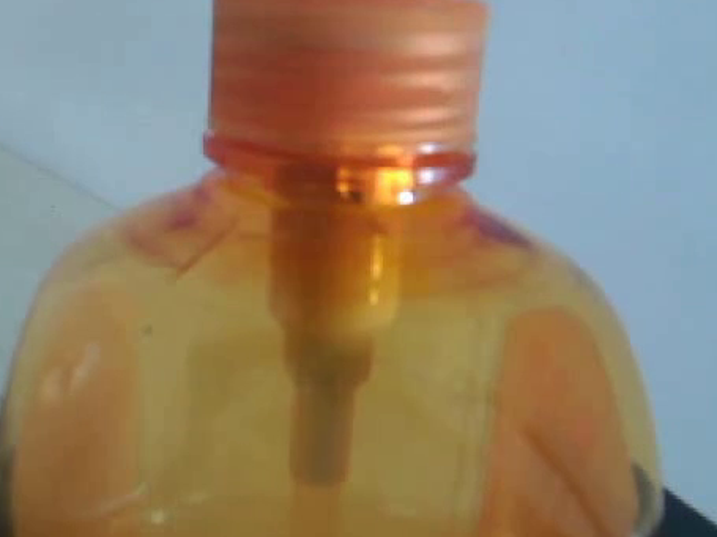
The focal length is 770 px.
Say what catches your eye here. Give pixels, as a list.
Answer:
- orange soap bottle (328, 437)

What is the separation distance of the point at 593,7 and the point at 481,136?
0.296ft

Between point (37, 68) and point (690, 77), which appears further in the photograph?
point (37, 68)

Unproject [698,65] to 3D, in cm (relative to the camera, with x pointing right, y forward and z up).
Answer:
(17.9, 41.9, 10.7)

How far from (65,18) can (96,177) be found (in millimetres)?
106

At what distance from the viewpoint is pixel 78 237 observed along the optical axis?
490 millimetres

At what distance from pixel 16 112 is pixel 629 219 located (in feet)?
1.34

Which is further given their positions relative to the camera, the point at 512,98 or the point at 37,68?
the point at 37,68

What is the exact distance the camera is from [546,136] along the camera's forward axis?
17.80 inches

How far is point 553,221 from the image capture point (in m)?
0.47

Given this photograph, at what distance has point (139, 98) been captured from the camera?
1.658 feet

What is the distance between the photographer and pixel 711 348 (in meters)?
0.48

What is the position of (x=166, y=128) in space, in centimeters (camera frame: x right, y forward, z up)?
(-12.7, 50.8, 9.3)

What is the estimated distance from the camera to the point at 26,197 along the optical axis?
508 millimetres

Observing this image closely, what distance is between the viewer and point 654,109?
17.02 inches

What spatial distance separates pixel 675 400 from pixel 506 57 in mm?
237

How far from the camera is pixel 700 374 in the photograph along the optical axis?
1.588 ft
